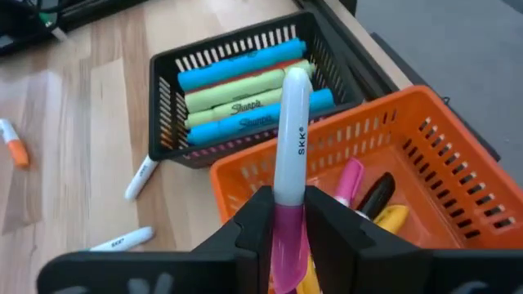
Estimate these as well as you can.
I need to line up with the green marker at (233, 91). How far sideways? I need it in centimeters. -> Left: 3.7 centimeters
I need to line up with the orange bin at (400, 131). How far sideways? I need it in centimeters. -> Right: 9.4 centimeters
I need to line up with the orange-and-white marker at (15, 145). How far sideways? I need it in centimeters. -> Left: 27.2 centimeters
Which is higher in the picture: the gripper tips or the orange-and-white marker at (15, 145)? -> The orange-and-white marker at (15, 145)
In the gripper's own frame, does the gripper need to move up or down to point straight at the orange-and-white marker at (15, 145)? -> Down
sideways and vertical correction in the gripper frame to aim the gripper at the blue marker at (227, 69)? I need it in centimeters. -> Left: 4.3 centimeters / up: 3.8 centimeters
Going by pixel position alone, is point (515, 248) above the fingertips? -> No
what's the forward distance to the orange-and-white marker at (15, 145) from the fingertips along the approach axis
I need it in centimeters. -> 16.5 centimeters
